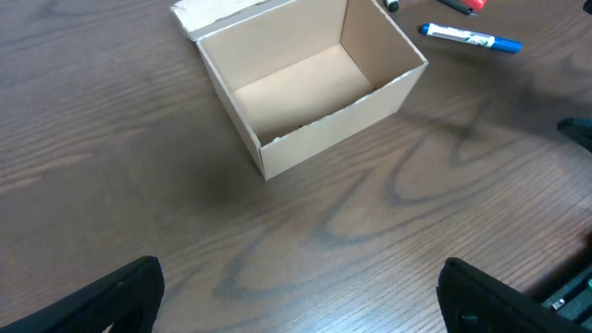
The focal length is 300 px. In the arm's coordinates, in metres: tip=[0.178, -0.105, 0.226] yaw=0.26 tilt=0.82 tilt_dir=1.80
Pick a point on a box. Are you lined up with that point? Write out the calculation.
Box: at (315, 64)
Going straight down, the gripper lands at: (288, 279)
Offset right in the image ≈ 0.032 m
Offset up in the image ≈ 0.274 m
Image right, in the arm's axes = (cos(yaw), sin(yaw)) = (cos(0.26), sin(0.26)) = (0.966, 0.257)
Image up, in the arm's axes = (-sin(yaw), cos(yaw)) = (-0.257, 0.966)
Move = offset right × image right + offset up × image up = 0.032 × (0.966, 0.257) + 0.274 × (-0.257, 0.966) = (-0.040, 0.273) m
Goal = tip + move = (0.178, -0.105) + (-0.040, 0.273) = (0.138, 0.168) m
Length of the move = √((-0.040)² + 0.273²) = 0.276 m
Lined up (within 0.02 m)? 0.276 ≥ 0.02, so no
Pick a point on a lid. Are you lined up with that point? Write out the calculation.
Lid: at (202, 14)
Going straight down, the gripper lands at: (288, 279)
Offset right in the image ≈ -0.126 m
Offset up in the image ≈ 0.337 m
Image right, in the arm's axes = (cos(yaw), sin(yaw)) = (cos(0.26), sin(0.26)) = (0.966, 0.257)
Image up, in the arm's axes = (-sin(yaw), cos(yaw)) = (-0.257, 0.966)
Move = offset right × image right + offset up × image up = -0.126 × (0.966, 0.257) + 0.337 × (-0.257, 0.966) = (-0.208, 0.293) m
Goal = tip + move = (0.178, -0.105) + (-0.208, 0.293) = (-0.030, 0.188) m
Length of the move = √((-0.208)² + 0.293²) = 0.359 m
Lined up (within 0.02 m)? 0.359 ≥ 0.02, so no
